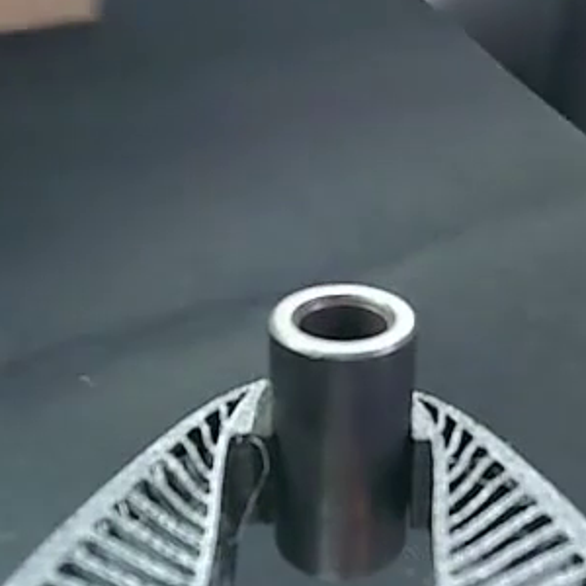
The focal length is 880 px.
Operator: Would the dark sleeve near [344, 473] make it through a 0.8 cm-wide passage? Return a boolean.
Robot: false
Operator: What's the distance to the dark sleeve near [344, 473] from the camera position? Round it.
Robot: 12 cm
